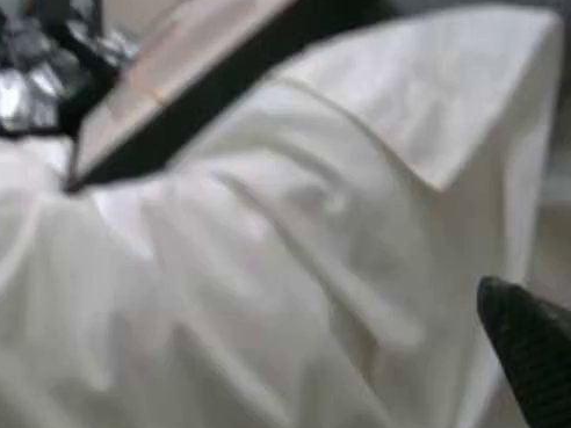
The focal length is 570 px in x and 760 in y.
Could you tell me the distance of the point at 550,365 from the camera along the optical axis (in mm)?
105

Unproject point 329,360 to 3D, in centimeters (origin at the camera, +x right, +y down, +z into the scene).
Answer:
(2.7, 7.2, 37.3)

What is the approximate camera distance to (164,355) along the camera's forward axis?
34.5cm

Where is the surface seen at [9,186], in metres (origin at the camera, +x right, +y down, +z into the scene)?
(-0.198, -0.016, 0.382)

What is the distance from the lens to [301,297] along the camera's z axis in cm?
37.7

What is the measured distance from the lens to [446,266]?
393mm

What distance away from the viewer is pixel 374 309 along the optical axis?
1.257 feet

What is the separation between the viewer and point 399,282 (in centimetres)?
38.8

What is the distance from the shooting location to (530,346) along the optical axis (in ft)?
0.366

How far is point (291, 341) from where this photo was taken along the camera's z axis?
369mm

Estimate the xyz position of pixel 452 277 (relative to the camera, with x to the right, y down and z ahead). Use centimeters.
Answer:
(10.7, 3.3, 39.4)

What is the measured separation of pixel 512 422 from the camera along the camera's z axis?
0.547 metres
